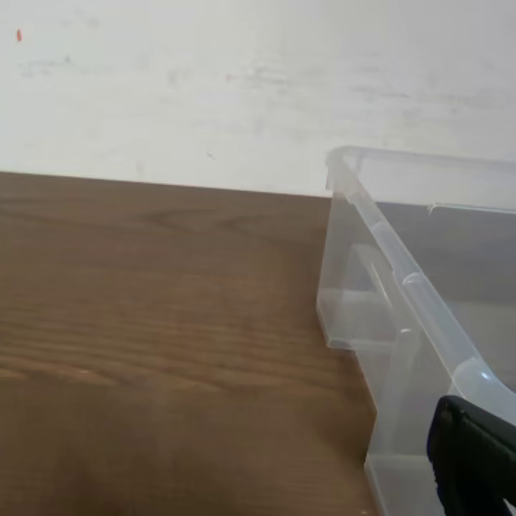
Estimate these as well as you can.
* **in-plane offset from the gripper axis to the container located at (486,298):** 261 mm right, 144 mm down.
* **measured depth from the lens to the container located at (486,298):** 418 mm.
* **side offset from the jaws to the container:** 261 mm right.
